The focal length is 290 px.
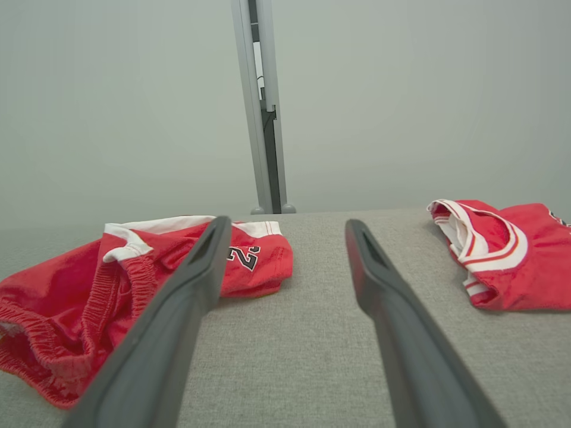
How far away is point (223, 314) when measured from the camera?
0.268m

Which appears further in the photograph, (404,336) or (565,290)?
(565,290)

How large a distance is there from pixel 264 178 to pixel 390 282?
70.7cm

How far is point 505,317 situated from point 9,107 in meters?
1.079

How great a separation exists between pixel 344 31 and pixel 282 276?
573 mm

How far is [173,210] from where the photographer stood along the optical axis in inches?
32.08

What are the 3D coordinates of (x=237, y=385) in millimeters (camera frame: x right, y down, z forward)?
(-34, 123, 209)

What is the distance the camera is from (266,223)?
371mm

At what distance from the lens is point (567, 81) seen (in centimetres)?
59.9

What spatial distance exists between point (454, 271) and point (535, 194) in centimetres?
62.3

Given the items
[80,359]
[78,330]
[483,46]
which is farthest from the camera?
[483,46]

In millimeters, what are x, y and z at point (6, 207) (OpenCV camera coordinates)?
(-832, -18, 852)

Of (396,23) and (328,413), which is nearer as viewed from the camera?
(328,413)

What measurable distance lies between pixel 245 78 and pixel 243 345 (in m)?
0.602

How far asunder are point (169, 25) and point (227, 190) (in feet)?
1.292

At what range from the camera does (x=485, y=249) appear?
0.274 m

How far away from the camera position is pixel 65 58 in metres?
0.668

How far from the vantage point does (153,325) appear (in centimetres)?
6.6

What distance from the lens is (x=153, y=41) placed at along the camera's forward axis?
643 millimetres

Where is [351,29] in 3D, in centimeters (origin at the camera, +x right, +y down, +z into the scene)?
(14.0, -39.5, 60.9)

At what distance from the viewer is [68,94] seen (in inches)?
27.70

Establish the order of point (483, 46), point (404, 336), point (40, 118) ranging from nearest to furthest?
point (404, 336), point (483, 46), point (40, 118)

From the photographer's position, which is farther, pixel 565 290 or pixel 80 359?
pixel 565 290
